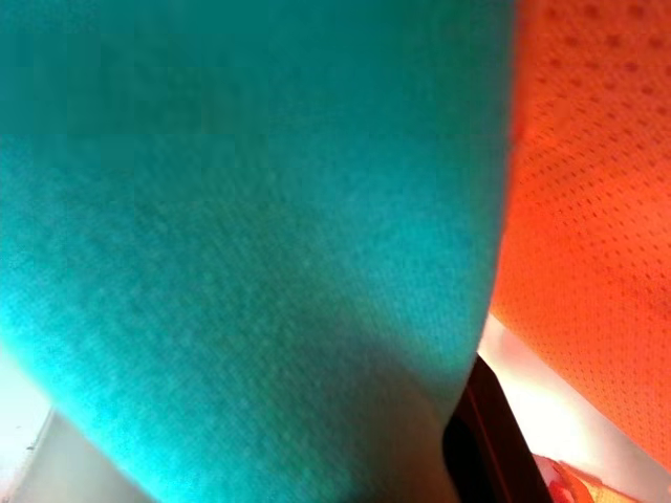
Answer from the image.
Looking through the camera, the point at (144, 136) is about 5.3 centimeters away.
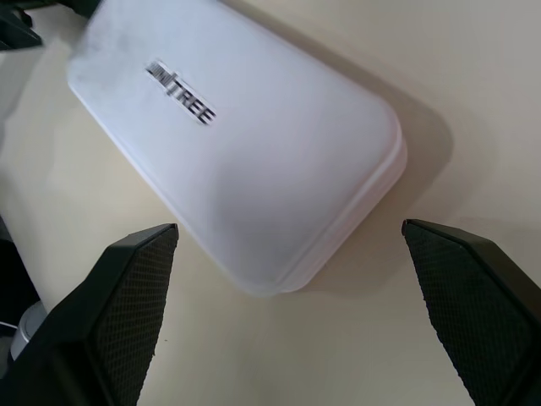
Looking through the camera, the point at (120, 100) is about 16.5 centimeters away.
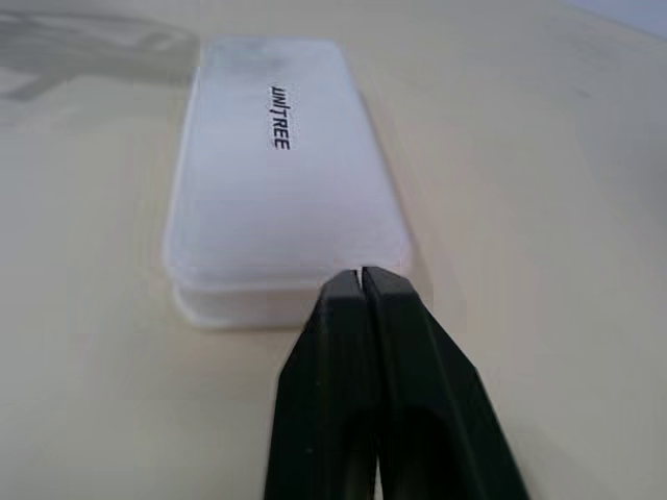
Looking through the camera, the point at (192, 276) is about 10.9 centimeters away.
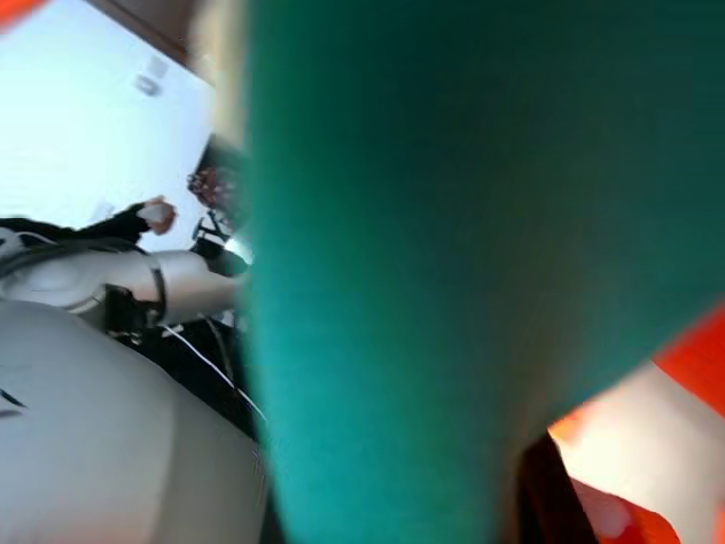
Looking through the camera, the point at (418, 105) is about 6.2 centimeters away.
